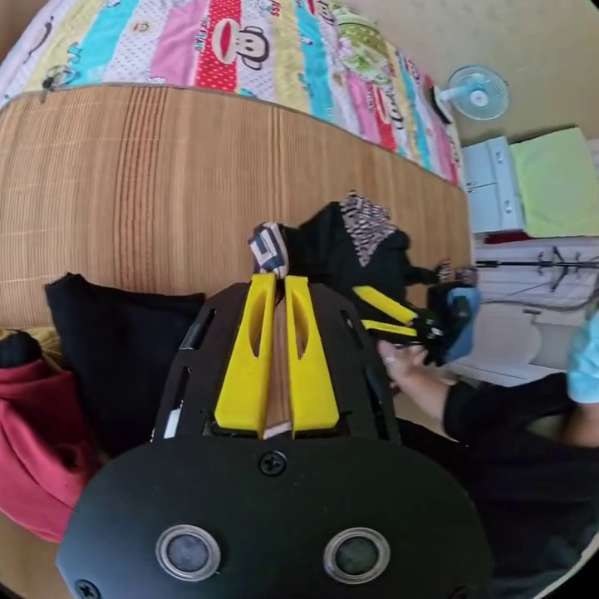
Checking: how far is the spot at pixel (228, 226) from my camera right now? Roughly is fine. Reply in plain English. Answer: The z-distance from the camera to the spot at pixel (228, 226) is 47 centimetres.
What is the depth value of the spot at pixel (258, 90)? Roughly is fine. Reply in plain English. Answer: Relative to the camera, the spot at pixel (258, 90) sits at a depth of 46 centimetres.
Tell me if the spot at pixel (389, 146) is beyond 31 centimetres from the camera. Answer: yes
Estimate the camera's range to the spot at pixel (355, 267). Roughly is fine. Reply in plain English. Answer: In camera coordinates, the spot at pixel (355, 267) has a depth of 68 centimetres.
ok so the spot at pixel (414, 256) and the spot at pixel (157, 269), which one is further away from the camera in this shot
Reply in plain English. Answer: When the spot at pixel (414, 256) and the spot at pixel (157, 269) are compared by camera distance, the farther is the spot at pixel (414, 256).
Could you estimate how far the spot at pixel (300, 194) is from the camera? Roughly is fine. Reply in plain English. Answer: Judging by eye, the spot at pixel (300, 194) is 56 centimetres from the camera.
